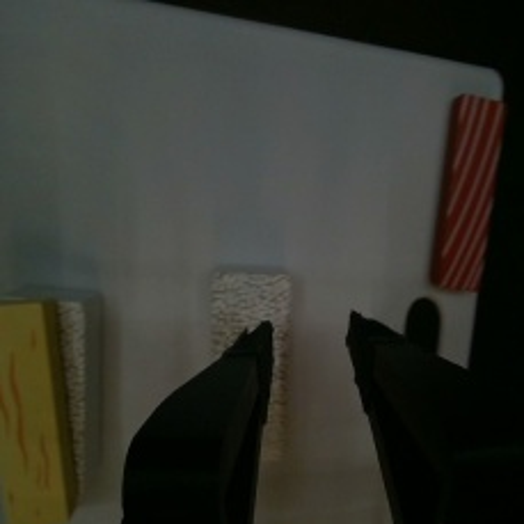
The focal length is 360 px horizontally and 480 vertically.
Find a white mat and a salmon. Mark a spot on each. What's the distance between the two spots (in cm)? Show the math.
White mat: pixel (229, 138), depth ≈ 18.9 cm
Salmon: pixel (470, 191), depth ≈ 20.6 cm
Gap across the image ≈ 13.7 cm
Depth gap = 20.6 − 18.9 = 1.7 cm
Distance = √(gap across the image² + depth gap²) = √(13.7² + 1.7²) = 13.8 cm
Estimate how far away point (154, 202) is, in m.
0.188
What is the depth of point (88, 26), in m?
0.176
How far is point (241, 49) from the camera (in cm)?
18.5
